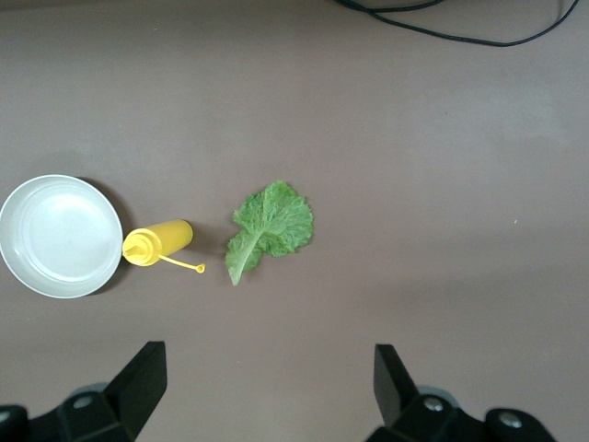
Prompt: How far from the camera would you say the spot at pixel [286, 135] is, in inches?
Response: 22.1 in

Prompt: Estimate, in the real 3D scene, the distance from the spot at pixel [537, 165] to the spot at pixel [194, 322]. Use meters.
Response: 0.613 m

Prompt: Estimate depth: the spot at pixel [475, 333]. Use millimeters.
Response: 594 mm

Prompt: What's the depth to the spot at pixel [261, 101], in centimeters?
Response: 55.5 cm

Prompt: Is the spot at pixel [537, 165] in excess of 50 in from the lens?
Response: no

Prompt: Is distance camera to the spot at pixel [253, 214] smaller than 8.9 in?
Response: no

